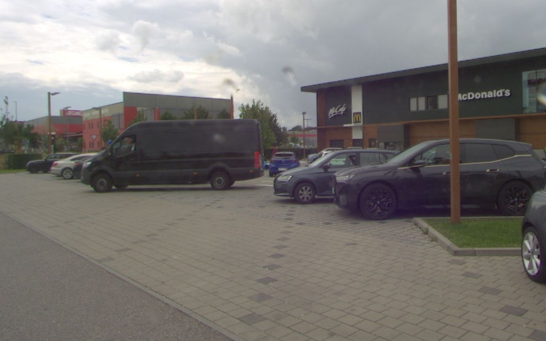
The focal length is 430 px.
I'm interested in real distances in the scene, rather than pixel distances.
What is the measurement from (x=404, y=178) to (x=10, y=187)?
17.1m

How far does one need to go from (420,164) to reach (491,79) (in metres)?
35.3

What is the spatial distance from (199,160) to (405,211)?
880 centimetres

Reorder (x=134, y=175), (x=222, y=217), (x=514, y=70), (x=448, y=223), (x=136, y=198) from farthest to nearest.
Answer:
1. (x=514, y=70)
2. (x=134, y=175)
3. (x=136, y=198)
4. (x=222, y=217)
5. (x=448, y=223)

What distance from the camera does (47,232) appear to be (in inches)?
341

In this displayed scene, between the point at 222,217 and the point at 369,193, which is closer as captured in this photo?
the point at 369,193

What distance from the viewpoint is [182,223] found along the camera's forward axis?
9217mm

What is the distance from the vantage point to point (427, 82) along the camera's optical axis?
43511 mm

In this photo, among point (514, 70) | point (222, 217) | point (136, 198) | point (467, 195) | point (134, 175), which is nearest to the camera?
point (467, 195)

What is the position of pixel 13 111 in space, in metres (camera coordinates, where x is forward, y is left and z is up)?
(40.48, 22.94, 5.19)

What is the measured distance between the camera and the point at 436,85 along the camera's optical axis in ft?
140

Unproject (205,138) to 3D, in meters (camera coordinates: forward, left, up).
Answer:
(16.34, 2.51, 1.18)

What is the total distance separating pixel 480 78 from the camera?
3910 cm

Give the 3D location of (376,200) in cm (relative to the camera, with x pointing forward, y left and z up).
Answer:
(887, -219, -62)

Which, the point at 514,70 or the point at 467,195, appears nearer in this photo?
the point at 467,195

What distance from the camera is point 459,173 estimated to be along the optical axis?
7.47 meters

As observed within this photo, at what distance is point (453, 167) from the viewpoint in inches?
294

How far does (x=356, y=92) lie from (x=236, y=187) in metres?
36.9

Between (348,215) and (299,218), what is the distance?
1.13 meters

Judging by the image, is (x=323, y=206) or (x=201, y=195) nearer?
(x=323, y=206)

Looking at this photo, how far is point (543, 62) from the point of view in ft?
113

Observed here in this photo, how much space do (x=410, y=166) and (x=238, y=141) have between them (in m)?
8.67

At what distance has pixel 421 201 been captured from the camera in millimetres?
8860
